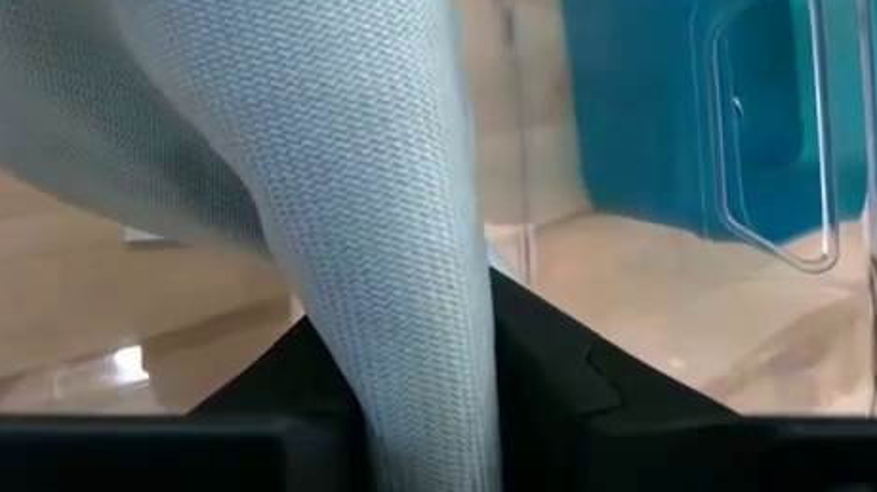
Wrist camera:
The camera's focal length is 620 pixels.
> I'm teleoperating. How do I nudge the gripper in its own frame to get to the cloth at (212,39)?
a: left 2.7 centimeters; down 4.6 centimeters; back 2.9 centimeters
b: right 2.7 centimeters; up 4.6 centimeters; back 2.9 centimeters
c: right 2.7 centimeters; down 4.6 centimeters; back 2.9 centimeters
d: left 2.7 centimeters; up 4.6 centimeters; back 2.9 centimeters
d
